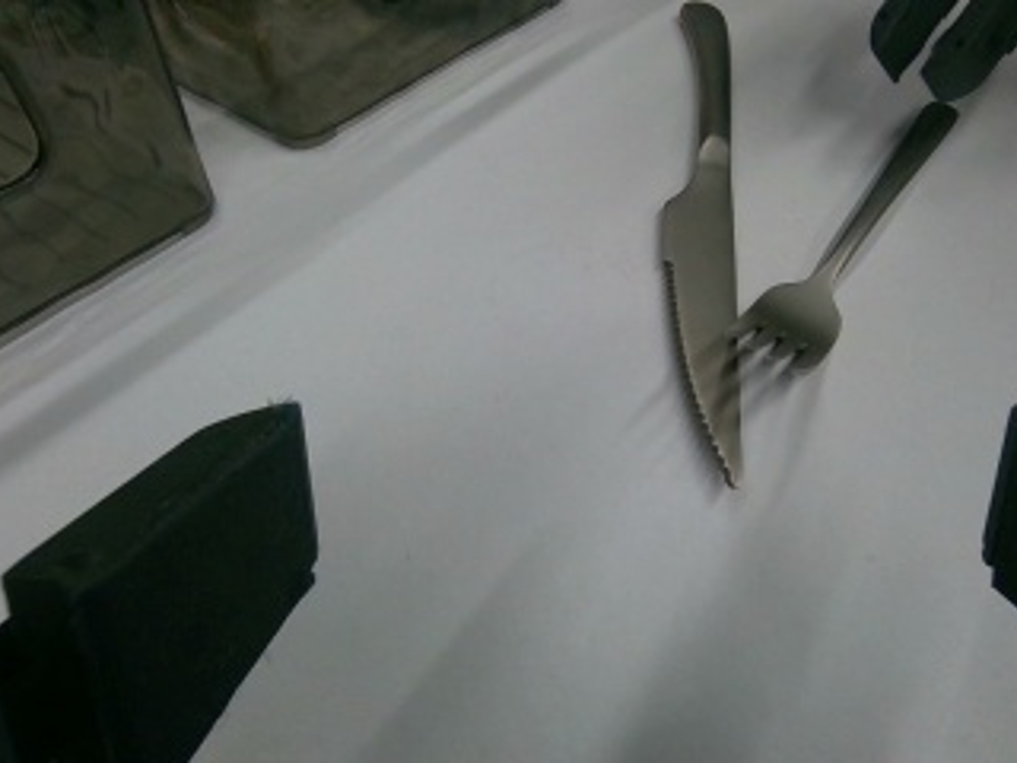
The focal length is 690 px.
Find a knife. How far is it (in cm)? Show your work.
Pixel: (697, 214)
Edges: (662, 246), (732, 244)
Size in the image = √((732 − 662)² + (246 − 244)²) = 70 px
Real size ≈ 2.1 cm
Distance from the camera = focal length × real size ÷ size in the image = 690 × 2.1 ÷ 70 = 20.7 cm
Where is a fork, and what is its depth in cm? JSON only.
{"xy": [792, 319], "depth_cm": 18.6}
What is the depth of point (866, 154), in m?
0.245
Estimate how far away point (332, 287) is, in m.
0.180
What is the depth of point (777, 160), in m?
0.236
